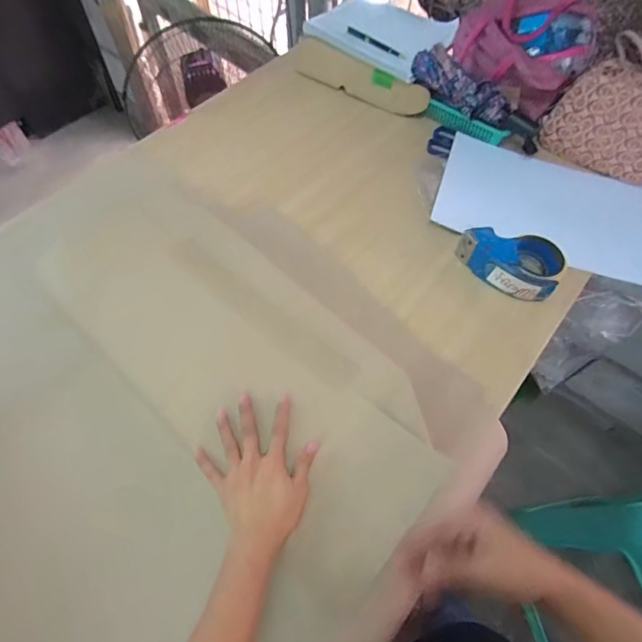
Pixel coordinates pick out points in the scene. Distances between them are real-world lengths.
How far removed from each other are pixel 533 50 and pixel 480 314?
1.916ft

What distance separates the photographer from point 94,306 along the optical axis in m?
0.573

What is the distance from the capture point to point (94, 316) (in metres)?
0.566

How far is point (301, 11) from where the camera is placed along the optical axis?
1.146 m

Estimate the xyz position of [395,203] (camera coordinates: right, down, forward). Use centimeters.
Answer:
(14.4, -22.8, 82.7)

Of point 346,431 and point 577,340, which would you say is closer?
point 346,431

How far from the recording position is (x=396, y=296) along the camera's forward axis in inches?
27.03

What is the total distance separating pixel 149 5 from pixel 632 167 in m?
1.977

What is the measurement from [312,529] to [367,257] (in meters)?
0.436

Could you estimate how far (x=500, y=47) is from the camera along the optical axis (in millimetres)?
850

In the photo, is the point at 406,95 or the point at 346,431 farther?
the point at 406,95

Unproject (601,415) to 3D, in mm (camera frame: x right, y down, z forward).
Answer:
(1021, 343, 1560)

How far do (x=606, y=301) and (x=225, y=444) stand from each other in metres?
1.039

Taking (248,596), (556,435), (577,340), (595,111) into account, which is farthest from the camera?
(556,435)

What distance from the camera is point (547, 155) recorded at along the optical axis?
940 millimetres

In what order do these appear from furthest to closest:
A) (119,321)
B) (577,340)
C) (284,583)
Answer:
(577,340), (119,321), (284,583)

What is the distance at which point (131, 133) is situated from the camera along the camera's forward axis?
233.8 centimetres

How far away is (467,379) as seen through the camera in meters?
0.630

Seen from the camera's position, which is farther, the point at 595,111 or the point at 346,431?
the point at 595,111

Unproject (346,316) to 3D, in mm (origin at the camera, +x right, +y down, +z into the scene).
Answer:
(38, -7, 644)

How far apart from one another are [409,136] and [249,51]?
100.6 centimetres

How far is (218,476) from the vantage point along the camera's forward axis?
1.612ft

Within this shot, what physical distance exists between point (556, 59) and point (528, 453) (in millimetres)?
1364
